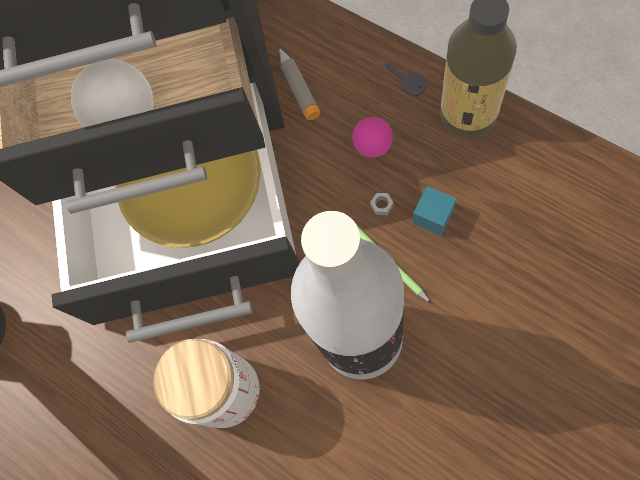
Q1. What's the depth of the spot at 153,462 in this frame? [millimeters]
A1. approximately 615 mm

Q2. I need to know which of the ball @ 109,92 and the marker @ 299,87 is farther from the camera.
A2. the marker

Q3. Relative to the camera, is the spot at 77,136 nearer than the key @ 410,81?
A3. yes

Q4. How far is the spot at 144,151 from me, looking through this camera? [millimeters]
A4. approximately 542 mm

